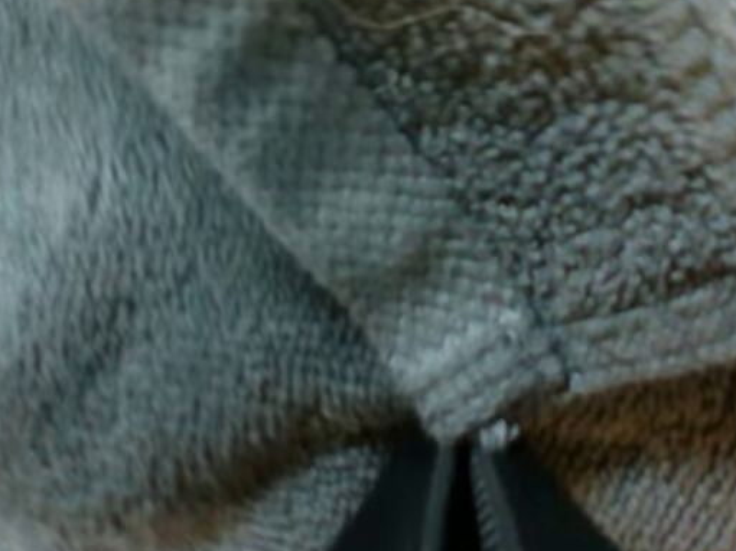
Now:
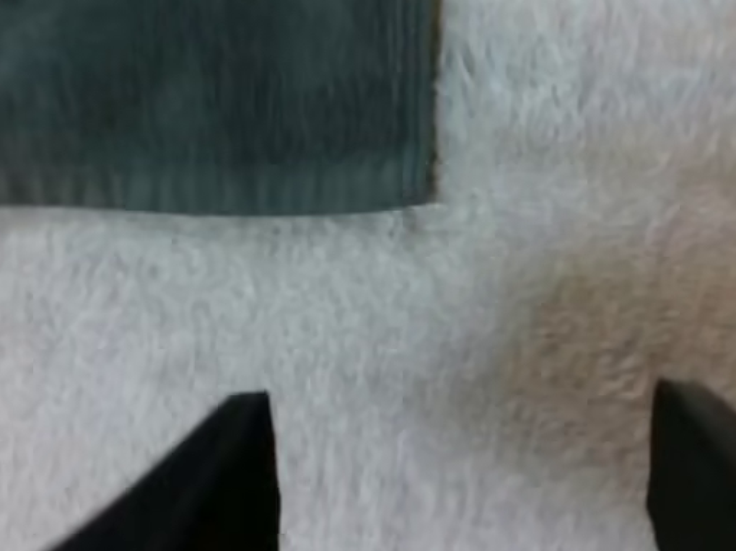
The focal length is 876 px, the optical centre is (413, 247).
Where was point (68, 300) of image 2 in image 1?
out of view
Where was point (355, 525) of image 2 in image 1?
out of view
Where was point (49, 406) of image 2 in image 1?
out of view
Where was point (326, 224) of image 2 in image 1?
out of view
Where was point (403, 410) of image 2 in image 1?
out of view
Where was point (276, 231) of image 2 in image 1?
out of view
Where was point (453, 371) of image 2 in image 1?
out of view
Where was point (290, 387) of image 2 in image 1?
out of view
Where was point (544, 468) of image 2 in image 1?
out of view
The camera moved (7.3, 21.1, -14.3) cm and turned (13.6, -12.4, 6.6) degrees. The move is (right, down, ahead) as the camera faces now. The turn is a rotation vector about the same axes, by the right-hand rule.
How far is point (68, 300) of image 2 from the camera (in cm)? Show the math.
Match in image 1: out of view, so can't triangulate
Depth ≈ 27.5 cm
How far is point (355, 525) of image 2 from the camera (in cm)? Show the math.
Match in image 1: out of view, so can't triangulate
Depth ≈ 24.6 cm
